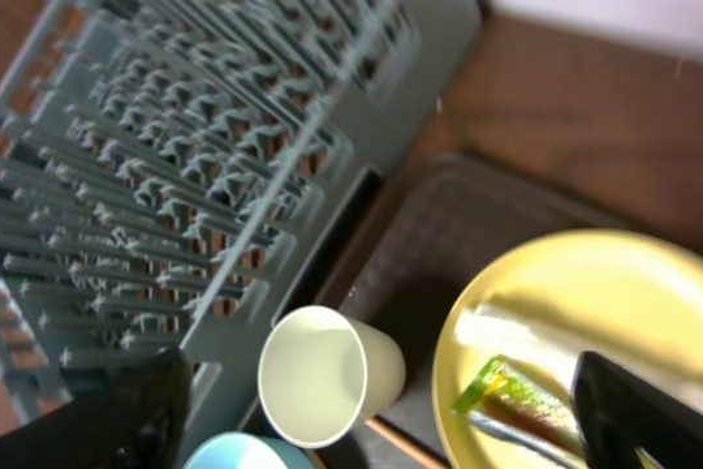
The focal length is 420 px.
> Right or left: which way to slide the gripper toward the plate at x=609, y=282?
right
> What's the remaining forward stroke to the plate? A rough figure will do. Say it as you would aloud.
fifteen centimetres
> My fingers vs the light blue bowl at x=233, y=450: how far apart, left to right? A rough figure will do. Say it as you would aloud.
eleven centimetres to the left
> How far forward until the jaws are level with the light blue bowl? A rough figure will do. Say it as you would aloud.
fifteen centimetres
